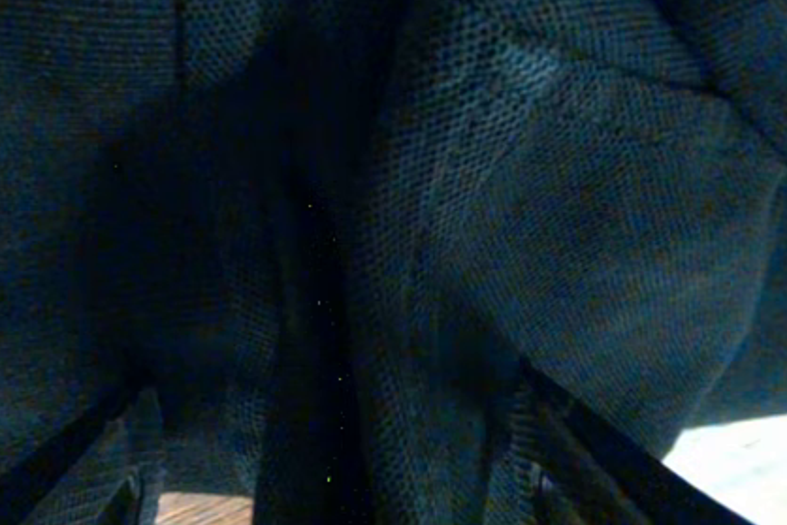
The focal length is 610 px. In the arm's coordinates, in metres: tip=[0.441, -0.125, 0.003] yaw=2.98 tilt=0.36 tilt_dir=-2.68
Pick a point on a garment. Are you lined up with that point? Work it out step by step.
Garment: pixel (307, 130)
Going straight down, the gripper lands at: (335, 405)
Offset right in the image ≈ -0.007 m
Offset up in the image ≈ 0.044 m
Image right, in the arm's axes = (cos(yaw), sin(yaw)) = (cos(2.98), sin(2.98)) = (-0.987, 0.161)
Image up, in the arm's axes = (-sin(yaw), cos(yaw)) = (-0.161, -0.987)
Move = offset right × image right + offset up × image up = -0.007 × (-0.987, 0.161) + 0.044 × (-0.161, -0.987) = (0.000, -0.045) m
New position = tip + move = (0.441, -0.125) + (0.000, -0.045) = (0.441, -0.170) m
Length of the move = √(0.000² + (-0.045)²) = 0.045 m
Lined up (within 0.02 m)? 0.045 ≥ 0.02, so no
